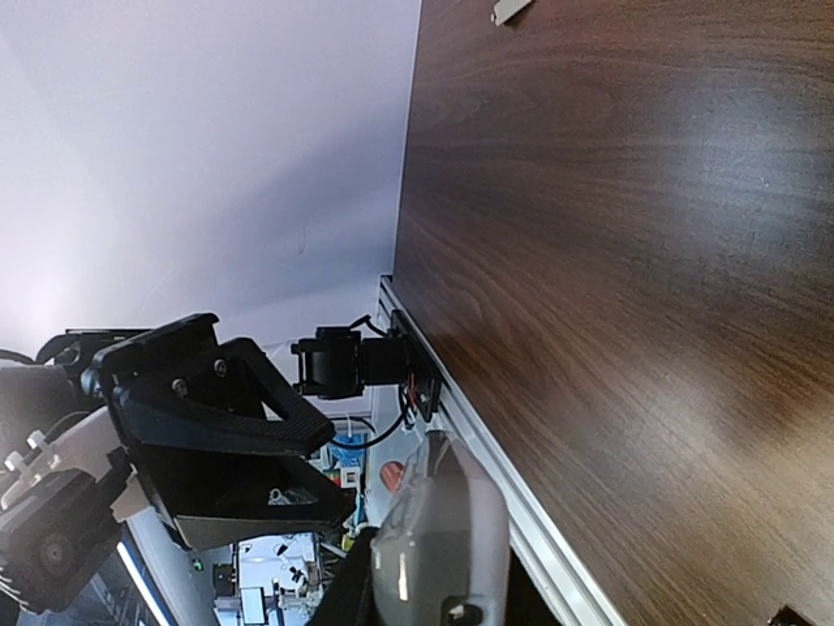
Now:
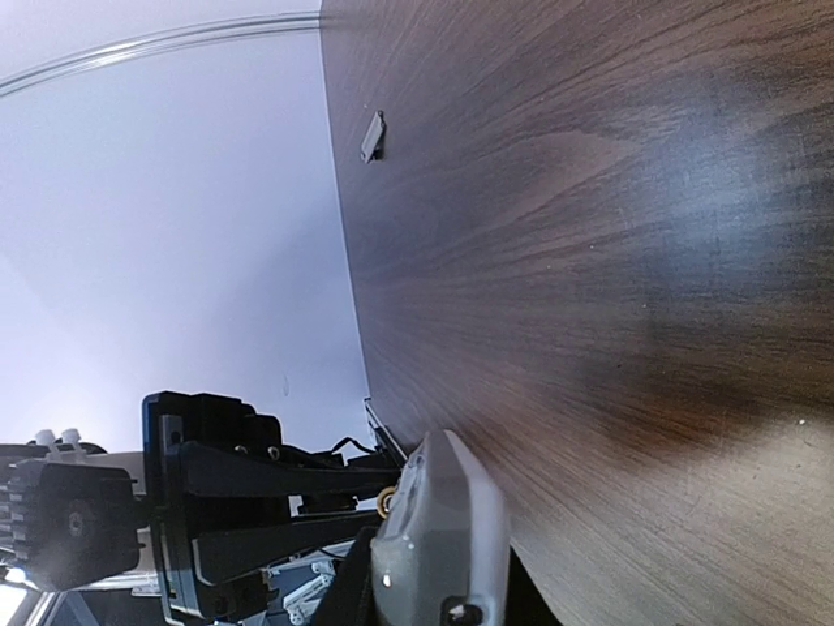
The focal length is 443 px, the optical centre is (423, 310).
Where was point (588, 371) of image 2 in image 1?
[803, 332]
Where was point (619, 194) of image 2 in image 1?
out of view
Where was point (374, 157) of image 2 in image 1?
[507, 23]
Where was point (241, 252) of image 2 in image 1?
[290, 90]
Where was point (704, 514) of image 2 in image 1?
out of view
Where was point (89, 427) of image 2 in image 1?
[75, 254]
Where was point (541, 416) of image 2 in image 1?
[708, 360]
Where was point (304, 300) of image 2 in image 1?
[346, 156]
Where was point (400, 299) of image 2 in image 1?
[497, 180]
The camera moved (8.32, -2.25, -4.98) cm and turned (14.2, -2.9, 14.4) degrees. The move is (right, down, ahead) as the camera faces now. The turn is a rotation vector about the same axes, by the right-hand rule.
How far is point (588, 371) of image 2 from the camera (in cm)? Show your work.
Same point in image 1: (803, 332)
Lens distortion: too large to triangulate
Estimated depth ≈ 16.2 cm
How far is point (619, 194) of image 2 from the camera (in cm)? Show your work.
Same point in image 1: out of view, so can't triangulate
Estimated depth ≈ 12.9 cm
